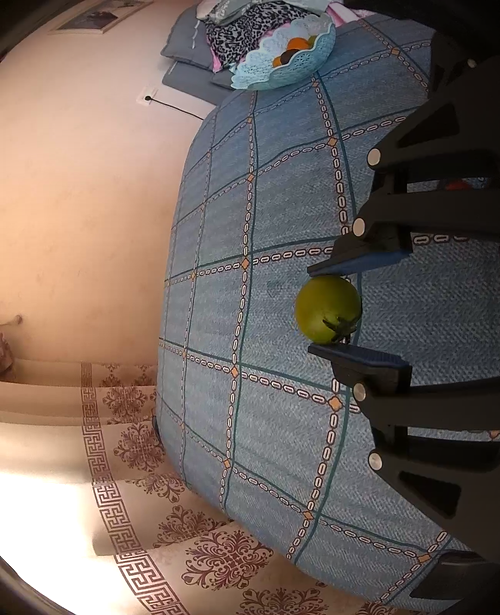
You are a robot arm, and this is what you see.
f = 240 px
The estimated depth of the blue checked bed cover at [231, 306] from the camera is 29 centimetres.
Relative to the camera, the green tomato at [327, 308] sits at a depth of 10 centimetres.
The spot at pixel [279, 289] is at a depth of 23 centimetres.
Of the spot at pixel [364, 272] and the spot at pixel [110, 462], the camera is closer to the spot at pixel [364, 272].
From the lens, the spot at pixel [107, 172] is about 85 centimetres away.
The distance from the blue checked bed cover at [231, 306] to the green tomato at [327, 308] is 19 centimetres.
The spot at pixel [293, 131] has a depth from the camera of 23 centimetres.
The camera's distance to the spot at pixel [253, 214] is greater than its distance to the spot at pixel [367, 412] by 20 centimetres.
